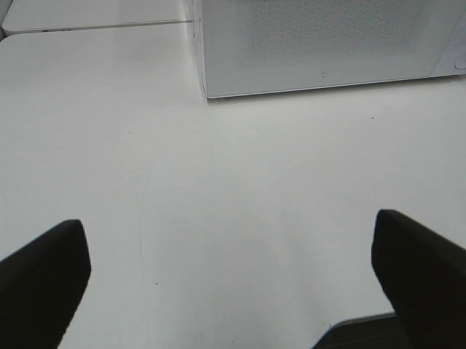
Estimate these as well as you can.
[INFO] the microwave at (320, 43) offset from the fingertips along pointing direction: 0.403 m
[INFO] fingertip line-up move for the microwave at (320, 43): 0.125 m right, 0.045 m up
